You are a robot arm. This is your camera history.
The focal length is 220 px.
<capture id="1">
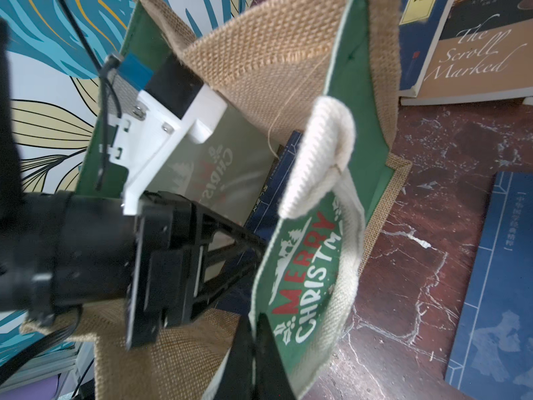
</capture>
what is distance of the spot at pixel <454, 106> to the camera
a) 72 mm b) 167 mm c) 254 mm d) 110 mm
c
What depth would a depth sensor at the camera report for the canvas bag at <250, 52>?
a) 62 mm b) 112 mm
b
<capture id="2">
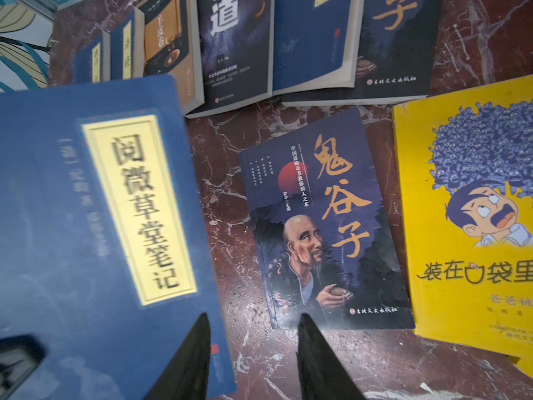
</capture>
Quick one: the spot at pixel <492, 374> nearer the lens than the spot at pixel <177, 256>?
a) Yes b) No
b
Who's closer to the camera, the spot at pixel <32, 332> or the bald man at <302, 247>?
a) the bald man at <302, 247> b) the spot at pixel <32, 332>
b
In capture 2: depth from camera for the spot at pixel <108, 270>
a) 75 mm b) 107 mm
b
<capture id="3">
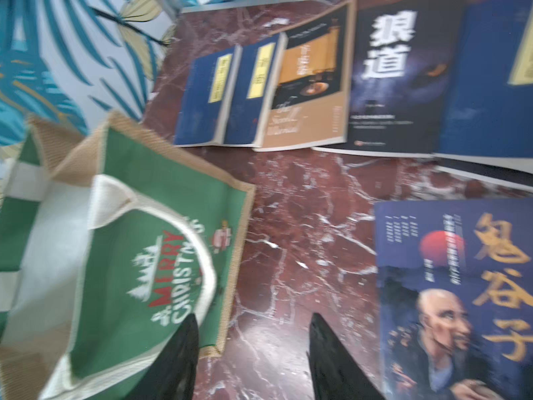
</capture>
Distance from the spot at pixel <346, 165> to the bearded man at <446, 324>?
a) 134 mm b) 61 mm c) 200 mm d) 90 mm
c
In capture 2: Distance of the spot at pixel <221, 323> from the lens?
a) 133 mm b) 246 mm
a
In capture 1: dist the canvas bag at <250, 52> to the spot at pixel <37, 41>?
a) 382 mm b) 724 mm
a
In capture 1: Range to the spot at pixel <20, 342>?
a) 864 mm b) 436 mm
b
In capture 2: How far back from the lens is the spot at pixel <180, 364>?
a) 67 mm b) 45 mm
a
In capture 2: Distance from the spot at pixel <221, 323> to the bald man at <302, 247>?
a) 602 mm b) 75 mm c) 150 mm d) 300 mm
c
